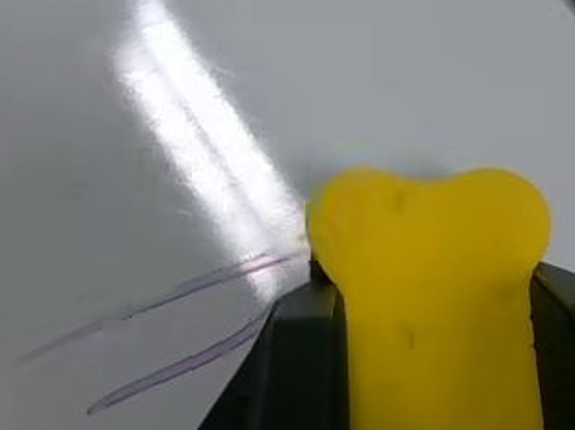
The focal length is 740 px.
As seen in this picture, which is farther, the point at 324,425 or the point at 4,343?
the point at 4,343

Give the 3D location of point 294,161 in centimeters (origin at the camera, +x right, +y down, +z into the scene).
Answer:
(0.1, -0.9, 12.2)

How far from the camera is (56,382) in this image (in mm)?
111

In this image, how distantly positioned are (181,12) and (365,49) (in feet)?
0.105

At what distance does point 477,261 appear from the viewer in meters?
0.094

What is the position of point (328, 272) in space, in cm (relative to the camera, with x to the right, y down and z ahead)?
(0.5, 0.7, 9.5)

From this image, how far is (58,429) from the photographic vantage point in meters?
0.109

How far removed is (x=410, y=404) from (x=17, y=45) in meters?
0.088

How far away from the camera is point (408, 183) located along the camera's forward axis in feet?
0.329

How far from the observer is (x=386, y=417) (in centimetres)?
8.5

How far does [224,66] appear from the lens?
0.126 metres

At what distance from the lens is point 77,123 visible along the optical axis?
0.123 meters

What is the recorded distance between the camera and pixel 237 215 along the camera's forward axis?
0.393 ft

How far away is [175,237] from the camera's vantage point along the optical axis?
0.118 m

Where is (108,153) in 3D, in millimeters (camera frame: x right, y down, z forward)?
(-28, -10, 122)

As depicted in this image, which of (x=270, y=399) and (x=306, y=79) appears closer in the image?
(x=270, y=399)

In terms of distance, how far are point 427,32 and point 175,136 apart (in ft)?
0.153

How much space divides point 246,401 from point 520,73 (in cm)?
8.0

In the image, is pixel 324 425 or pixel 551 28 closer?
pixel 324 425
